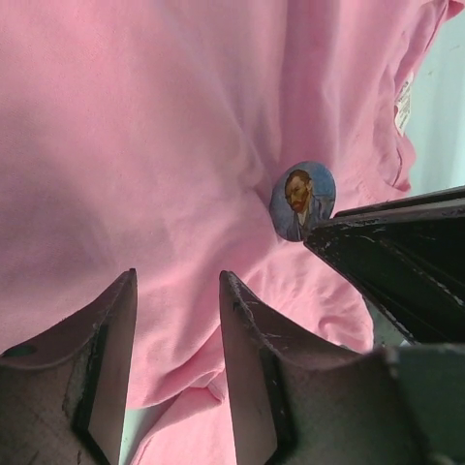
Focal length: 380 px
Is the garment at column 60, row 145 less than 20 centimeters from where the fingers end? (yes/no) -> yes
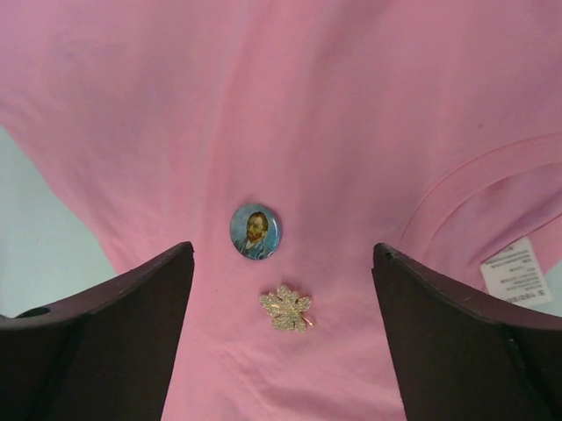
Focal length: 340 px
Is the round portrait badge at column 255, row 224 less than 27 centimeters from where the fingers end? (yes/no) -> yes
